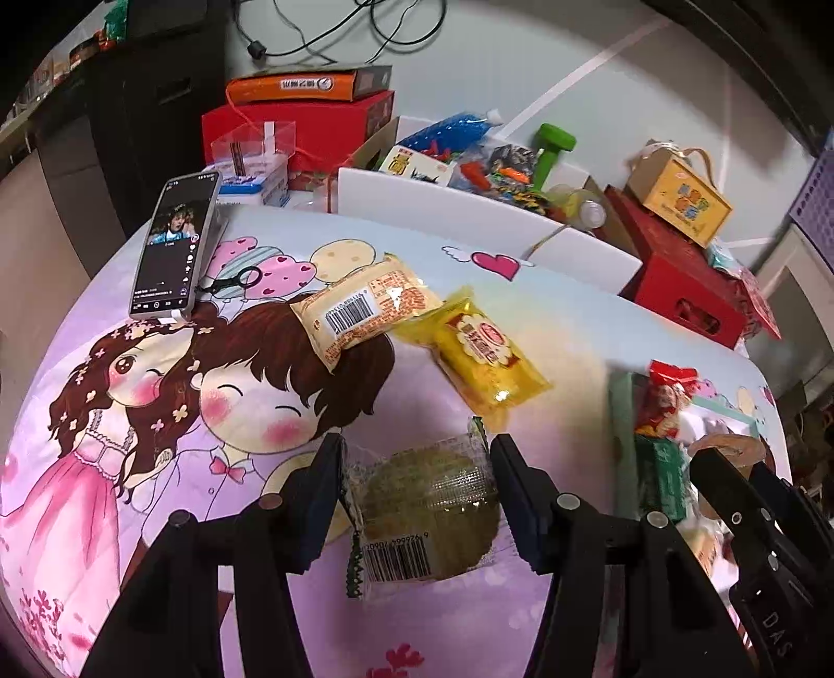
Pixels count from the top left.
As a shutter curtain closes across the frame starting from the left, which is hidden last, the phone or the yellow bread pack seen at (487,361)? the yellow bread pack
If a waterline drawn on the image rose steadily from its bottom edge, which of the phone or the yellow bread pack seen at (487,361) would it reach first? the yellow bread pack
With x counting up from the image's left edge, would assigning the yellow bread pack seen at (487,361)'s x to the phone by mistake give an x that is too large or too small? too large
